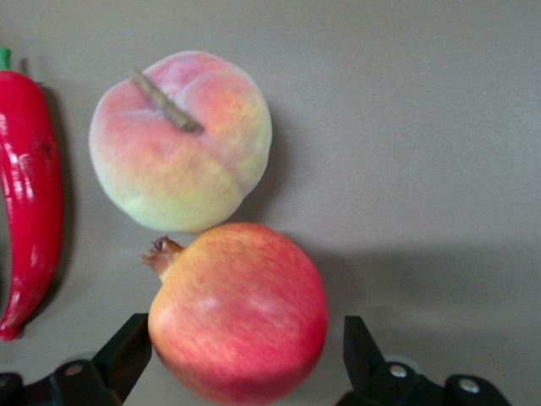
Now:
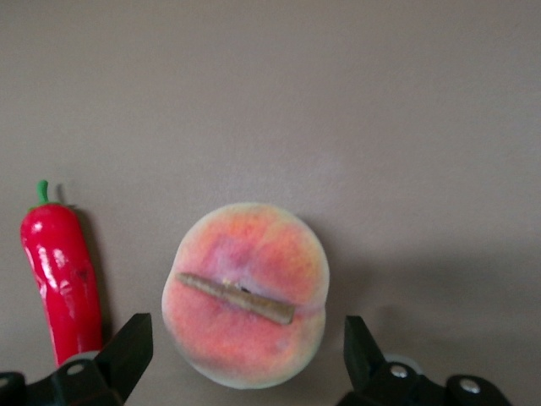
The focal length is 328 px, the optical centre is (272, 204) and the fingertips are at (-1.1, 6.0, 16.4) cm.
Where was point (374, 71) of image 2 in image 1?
out of view
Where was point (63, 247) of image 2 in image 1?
[25, 117]
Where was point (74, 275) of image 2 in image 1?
[36, 147]
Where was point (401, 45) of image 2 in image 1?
out of view
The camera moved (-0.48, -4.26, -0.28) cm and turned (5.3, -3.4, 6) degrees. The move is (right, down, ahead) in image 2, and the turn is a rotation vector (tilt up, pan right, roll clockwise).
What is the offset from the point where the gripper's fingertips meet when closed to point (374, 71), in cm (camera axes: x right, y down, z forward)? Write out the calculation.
Match in image 1: out of view, so can't triangulate
Depth by eye ≈ 19.1 cm
Right of the camera = (x − centre x) × depth ÷ focal length = (374 − 272) × 19.1 ÷ 328 = 5.9 cm
Down from the camera = (y − centre y) × depth ÷ focal length = (71 − 204) × 19.1 ÷ 328 = -7.7 cm
From the fingertips = (right, down, depth) − fingertips = (5.9, -7.7, 19.1) − (-1.1, 6.0, 16.4) = (7.0, -13.7, 2.7) cm
Would the fingertips close on that exact spot? no
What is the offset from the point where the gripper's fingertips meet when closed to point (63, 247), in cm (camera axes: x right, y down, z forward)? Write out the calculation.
Match in image 1: (25, 117)
Lens distortion: small
With the camera's turn undone = (25, 117) rotated by (-5.3, 3.4, -6) degrees = (52, 175)
Parallax in y = 175 − 247 = -72 px
Pixels from centre = 175 − 204 = -29 px
Depth = (focal length × move down − pixels from centre × move ahead) ÷ parallax = (328 × (-4.26) − (-29) × (-0.28)) ÷ (-72) = (-1397.28 − 8.12) ÷ (-72) = -1405.4 ÷ (-72) = 19.5 cm
Right of the camera = (x − centre x) × depth ÷ focal length = (63 − 272) × 19.5 ÷ 328 = -12.4 cm
Down from the camera = (y − centre y) × depth ÷ focal length = (247 − 204) × 19.5 ÷ 328 = 2.6 cm
From the fingertips = (right, down, depth) − fingertips = (-12.4, 2.6, 19.5) − (-1.1, 6.0, 16.4) = (-11.3, -3.4, 3.1) cm
Would the fingertips close on that exact spot? no
